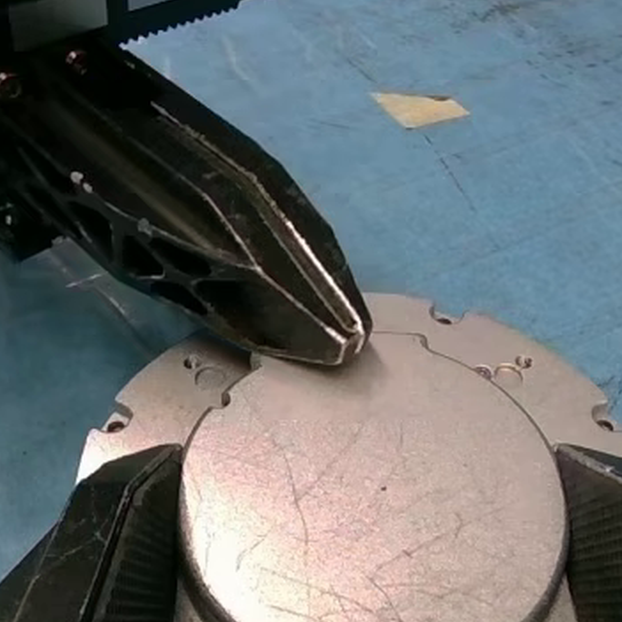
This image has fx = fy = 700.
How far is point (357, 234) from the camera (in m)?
0.206
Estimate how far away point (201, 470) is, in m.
0.094
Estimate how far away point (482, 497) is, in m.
0.092
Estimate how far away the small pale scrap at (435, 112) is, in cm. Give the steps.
True size ≈ 2.8 cm
Endpoints: (386, 110), (467, 114)
Size in the image = √((467 - 386)² + (114 - 110)²) = 81 px
Depth = focal length × true size / size in the image = 700 × 2.8 / 81 = 24.2 cm
